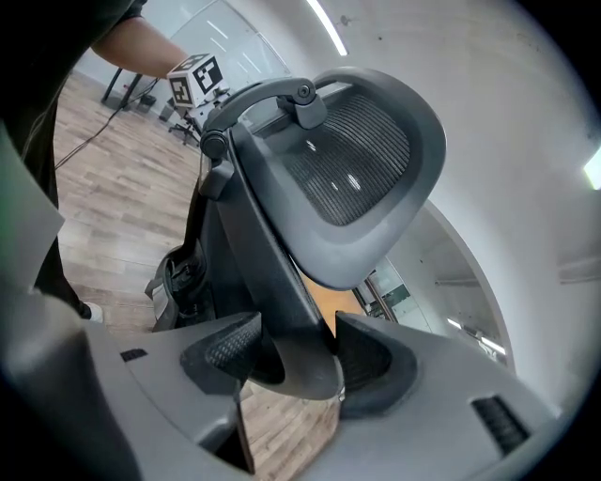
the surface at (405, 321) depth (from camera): 492.0 centimetres
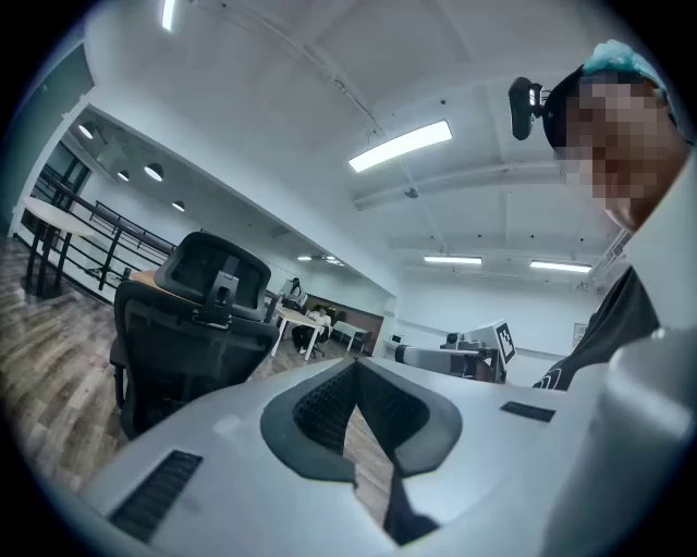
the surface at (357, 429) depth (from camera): 138.1 centimetres
